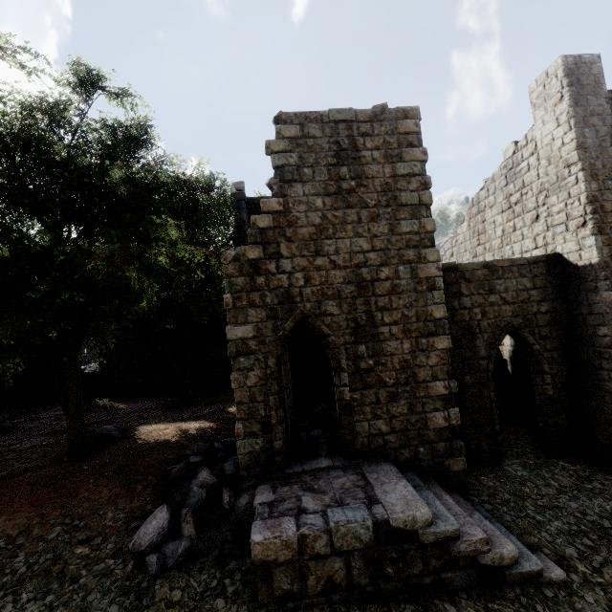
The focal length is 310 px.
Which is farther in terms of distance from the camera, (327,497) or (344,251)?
(344,251)

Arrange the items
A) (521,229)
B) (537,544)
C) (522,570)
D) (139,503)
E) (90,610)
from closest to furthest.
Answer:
1. (90,610)
2. (522,570)
3. (537,544)
4. (139,503)
5. (521,229)

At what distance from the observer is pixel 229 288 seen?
810cm

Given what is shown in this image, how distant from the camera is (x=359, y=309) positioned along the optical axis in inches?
330

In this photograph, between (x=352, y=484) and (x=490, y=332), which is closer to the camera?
(x=352, y=484)

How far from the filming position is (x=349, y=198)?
8562 mm

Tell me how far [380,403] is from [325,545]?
3.58 meters

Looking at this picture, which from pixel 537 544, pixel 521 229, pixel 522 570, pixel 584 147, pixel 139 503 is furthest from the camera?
pixel 521 229

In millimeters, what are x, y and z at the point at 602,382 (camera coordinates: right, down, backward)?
(8892, 2305, -9164)

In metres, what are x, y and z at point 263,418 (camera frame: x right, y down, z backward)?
(-1.11, 2.93, -7.98)

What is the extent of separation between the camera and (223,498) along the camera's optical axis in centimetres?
733

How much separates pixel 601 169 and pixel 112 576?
1619 centimetres

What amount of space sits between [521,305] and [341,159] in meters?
7.48

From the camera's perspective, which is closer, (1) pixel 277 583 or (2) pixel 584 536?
(1) pixel 277 583

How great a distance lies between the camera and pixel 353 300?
839 centimetres

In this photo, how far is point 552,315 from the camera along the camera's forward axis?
33.2ft

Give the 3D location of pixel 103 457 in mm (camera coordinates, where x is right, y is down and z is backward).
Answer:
(-6547, 4907, -9906)

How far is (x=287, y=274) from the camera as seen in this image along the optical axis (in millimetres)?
8273

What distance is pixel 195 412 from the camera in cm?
1480

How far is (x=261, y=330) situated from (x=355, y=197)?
4.52 meters

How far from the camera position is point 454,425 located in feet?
27.6

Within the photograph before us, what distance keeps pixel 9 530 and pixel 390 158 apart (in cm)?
1334

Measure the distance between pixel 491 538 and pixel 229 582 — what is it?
5353 mm
